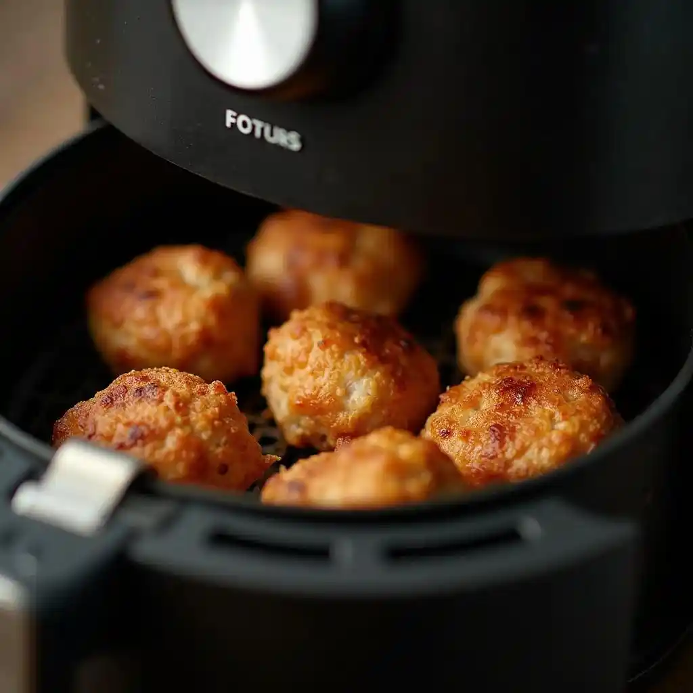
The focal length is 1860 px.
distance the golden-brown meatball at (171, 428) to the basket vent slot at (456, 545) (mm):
101
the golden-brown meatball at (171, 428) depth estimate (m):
0.465
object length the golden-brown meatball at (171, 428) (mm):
52
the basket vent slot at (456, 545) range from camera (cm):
39.3
